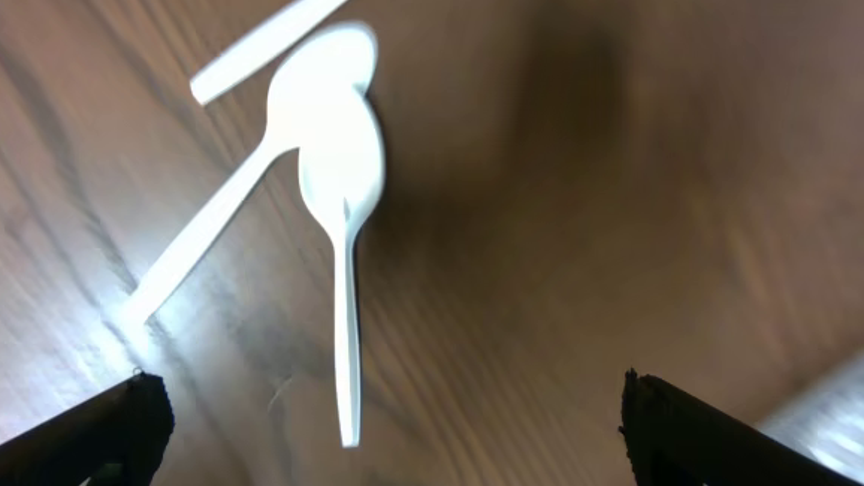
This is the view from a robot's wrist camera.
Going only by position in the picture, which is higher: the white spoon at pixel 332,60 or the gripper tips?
the white spoon at pixel 332,60
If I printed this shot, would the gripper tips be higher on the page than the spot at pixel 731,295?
no
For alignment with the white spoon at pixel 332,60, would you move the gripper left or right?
left
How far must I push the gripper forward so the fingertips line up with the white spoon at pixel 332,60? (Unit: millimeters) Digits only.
162
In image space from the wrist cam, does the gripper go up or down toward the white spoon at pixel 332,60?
up
